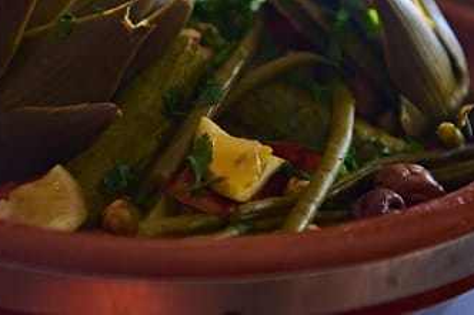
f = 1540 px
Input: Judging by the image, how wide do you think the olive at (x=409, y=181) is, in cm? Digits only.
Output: 1.4
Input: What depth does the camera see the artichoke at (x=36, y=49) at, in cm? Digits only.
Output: 54.5
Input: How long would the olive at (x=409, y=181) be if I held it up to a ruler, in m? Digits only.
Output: 0.024
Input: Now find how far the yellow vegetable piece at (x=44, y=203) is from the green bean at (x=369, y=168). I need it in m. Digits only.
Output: 0.115
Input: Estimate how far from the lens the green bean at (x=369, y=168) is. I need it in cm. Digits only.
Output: 54.3
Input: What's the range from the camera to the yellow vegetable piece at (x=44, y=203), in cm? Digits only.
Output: 52.0
